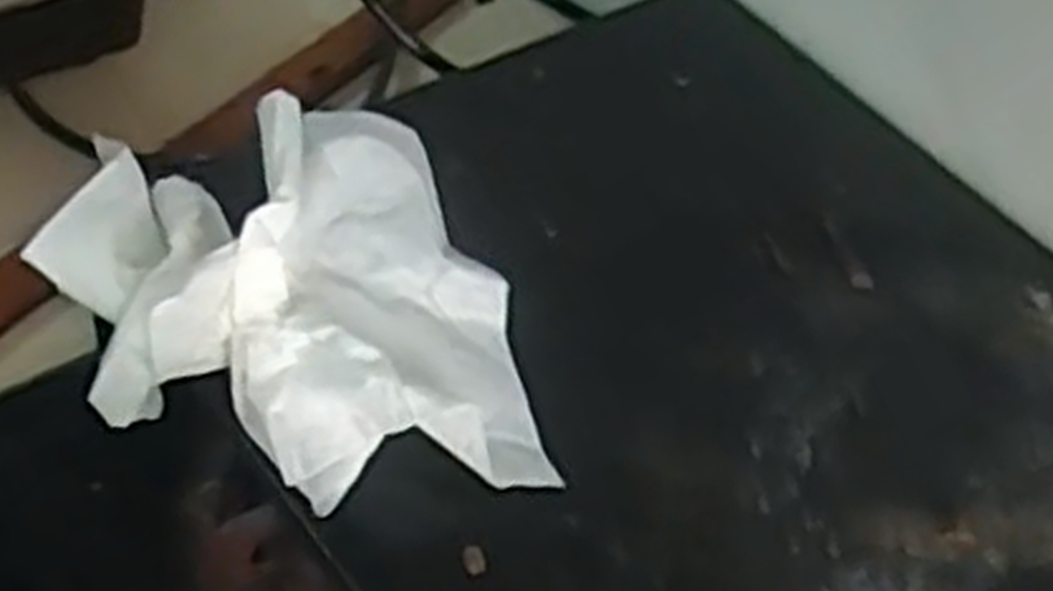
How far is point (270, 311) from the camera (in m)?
0.484
